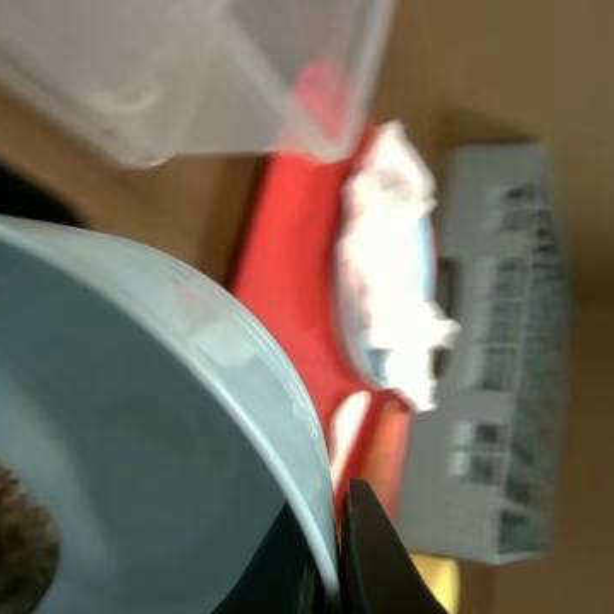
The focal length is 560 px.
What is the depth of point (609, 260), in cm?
90.3
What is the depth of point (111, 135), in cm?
24.1
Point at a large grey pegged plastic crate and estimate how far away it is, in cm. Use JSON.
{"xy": [481, 463], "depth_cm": 55.3}
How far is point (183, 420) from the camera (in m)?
0.114
